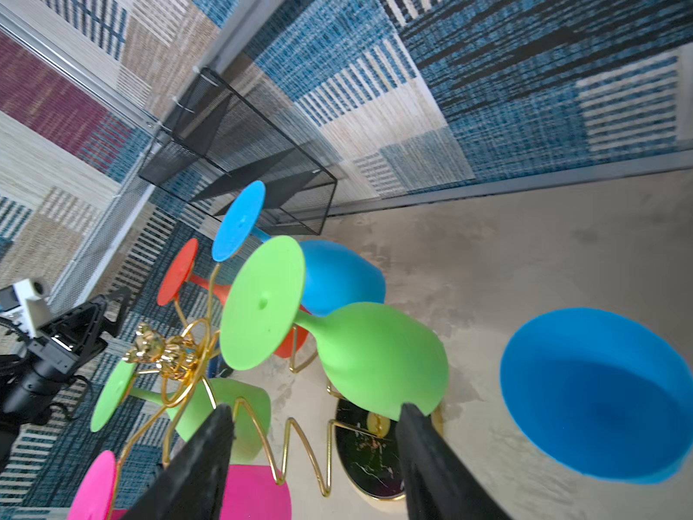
The nearer to the camera, of the surface at x=658, y=115 and the surface at x=157, y=145, is the surface at x=658, y=115.
A straight line from the surface at x=86, y=242 to the surface at x=511, y=411 would be eighty-four centimetres long.
Looking at the surface at x=37, y=371 and the surface at x=511, y=411, the one further back is the surface at x=37, y=371.
The nearer to the camera, of the surface at x=133, y=426 and the surface at x=609, y=169, is the surface at x=609, y=169.
